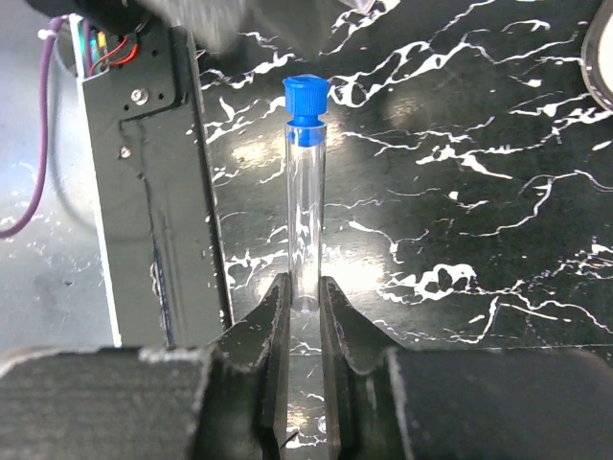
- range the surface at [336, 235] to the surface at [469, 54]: 16.2 centimetres
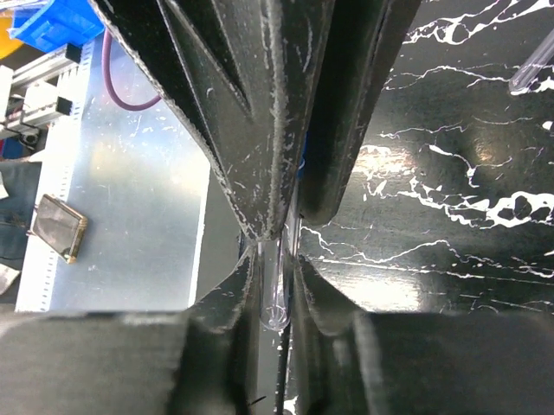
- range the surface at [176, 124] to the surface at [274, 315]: 39.6 centimetres
